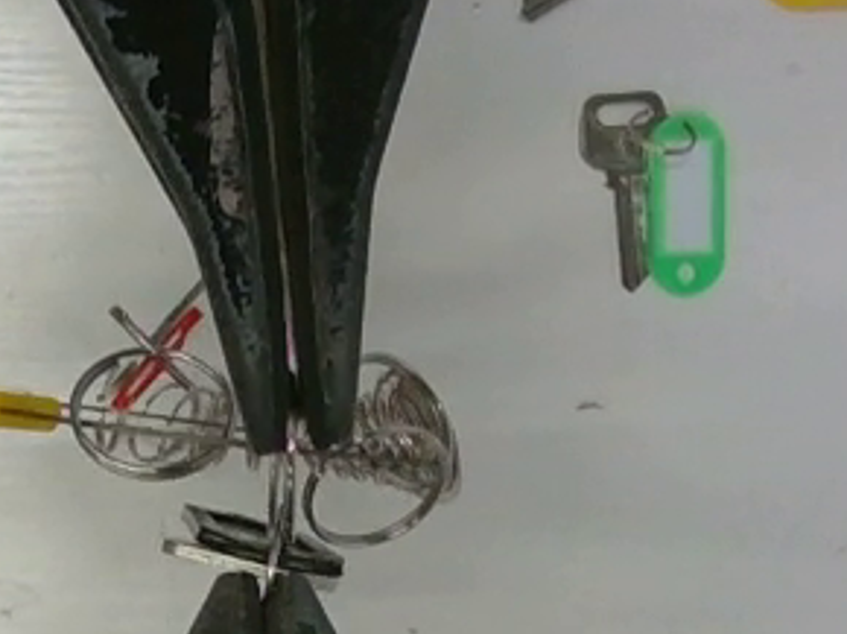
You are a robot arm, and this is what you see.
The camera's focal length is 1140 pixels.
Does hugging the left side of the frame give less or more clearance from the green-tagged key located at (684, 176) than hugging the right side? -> more
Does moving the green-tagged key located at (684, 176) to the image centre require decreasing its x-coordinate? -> yes
